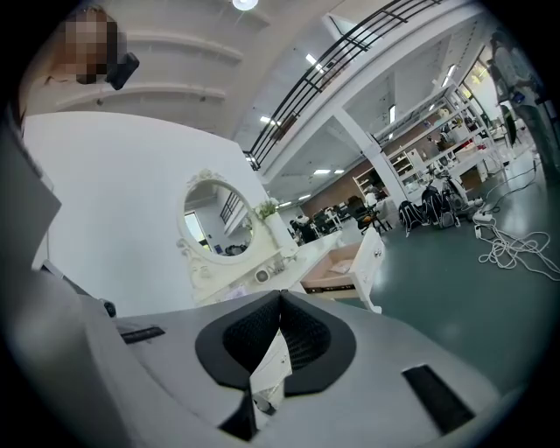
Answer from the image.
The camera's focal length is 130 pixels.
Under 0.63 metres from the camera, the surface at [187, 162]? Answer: no
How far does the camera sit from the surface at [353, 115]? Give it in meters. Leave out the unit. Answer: 2.17
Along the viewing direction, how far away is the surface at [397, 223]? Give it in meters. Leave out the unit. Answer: 2.05
